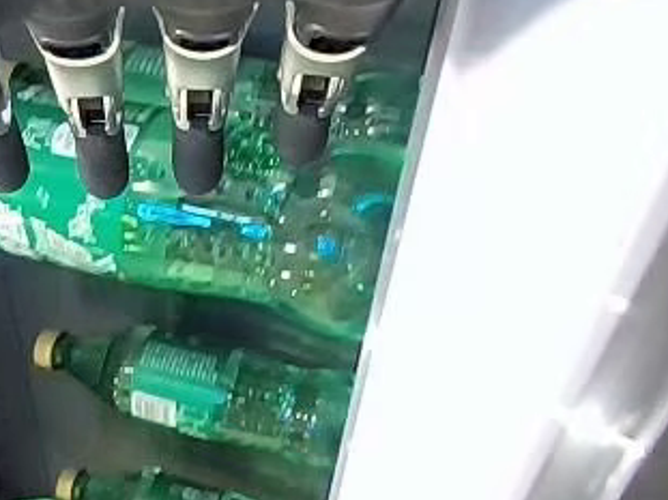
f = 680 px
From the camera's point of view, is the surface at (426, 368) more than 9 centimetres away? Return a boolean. true
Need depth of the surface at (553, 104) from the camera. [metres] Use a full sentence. The depth of the surface at (553, 104) is 0.105 metres.
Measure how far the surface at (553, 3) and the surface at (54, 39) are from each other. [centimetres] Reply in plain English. Straight-line distance, the surface at (553, 3) to the surface at (54, 39): 8.6 centimetres.
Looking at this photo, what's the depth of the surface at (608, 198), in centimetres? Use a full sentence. From where the picture was taken, the surface at (608, 198) is about 14.6 centimetres away.
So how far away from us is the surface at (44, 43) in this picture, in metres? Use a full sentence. The camera is separated from the surface at (44, 43) by 0.128 metres.
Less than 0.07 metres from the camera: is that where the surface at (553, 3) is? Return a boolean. false
